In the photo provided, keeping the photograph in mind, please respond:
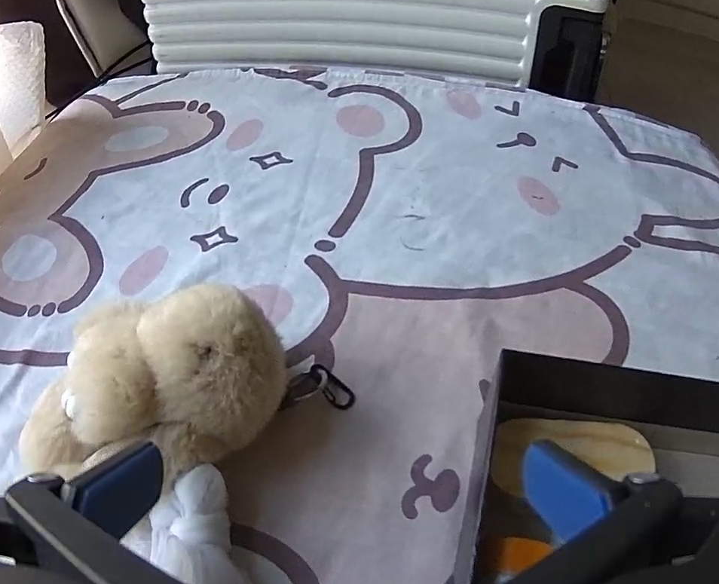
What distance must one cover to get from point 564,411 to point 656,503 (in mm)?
208

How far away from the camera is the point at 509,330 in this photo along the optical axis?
1.119ft

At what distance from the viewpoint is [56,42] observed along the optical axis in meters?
0.544

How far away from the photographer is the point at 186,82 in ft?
1.832

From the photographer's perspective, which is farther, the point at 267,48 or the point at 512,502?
the point at 267,48

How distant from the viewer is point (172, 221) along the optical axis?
0.420 meters

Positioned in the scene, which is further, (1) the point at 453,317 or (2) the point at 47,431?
(1) the point at 453,317

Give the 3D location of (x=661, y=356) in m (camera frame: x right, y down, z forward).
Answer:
(0.196, 0.041, 0.325)

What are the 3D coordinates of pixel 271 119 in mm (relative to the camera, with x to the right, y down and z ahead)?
(-82, -162, 506)

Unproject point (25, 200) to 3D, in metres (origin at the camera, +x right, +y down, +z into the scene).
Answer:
(-0.317, -0.089, 0.461)

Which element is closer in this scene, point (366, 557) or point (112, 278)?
point (366, 557)

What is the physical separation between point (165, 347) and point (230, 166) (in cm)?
25.0

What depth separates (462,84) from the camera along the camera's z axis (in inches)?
20.37

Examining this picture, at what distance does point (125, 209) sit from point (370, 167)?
206 millimetres

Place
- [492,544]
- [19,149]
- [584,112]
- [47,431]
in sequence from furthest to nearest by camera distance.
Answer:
[19,149], [584,112], [47,431], [492,544]

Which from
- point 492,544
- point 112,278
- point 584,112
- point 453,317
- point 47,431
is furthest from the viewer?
point 584,112

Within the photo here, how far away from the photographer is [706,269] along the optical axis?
37.4 cm

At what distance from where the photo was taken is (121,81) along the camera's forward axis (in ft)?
1.955

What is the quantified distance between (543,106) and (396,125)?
0.147m

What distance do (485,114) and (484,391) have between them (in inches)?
11.58

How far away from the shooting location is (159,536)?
22.7cm

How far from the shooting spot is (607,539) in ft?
0.220

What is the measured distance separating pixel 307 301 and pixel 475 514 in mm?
186
